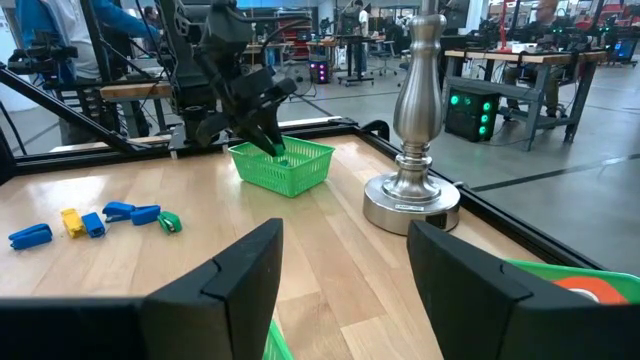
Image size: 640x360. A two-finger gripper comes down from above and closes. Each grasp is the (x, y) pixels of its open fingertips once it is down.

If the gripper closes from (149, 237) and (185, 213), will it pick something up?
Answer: Yes

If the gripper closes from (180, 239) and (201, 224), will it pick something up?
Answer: No

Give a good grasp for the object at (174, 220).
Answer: [[157, 232], [182, 218]]

